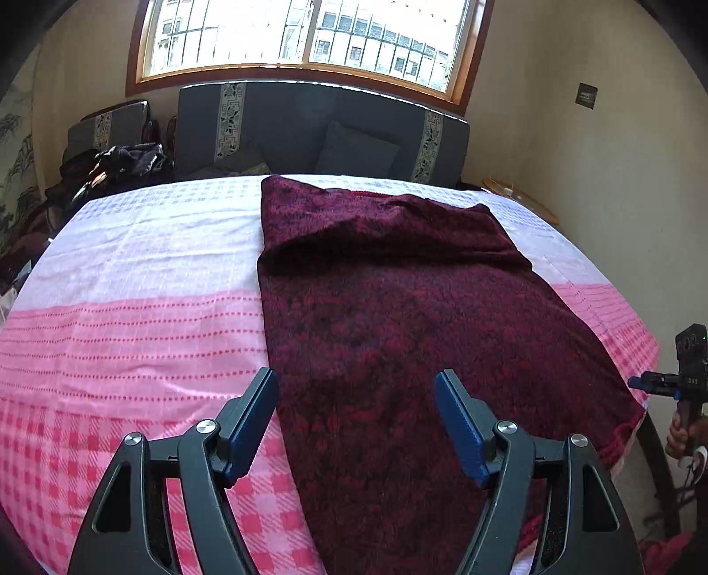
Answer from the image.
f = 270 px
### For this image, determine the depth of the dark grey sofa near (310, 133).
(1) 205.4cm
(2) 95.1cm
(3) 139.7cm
2

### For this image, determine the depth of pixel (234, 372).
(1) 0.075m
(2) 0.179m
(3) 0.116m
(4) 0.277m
2

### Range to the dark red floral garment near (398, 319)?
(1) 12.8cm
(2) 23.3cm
2

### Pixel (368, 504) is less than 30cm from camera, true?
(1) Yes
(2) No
1

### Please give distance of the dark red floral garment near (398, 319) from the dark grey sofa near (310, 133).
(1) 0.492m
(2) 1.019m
2

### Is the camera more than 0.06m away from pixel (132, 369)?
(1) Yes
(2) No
1

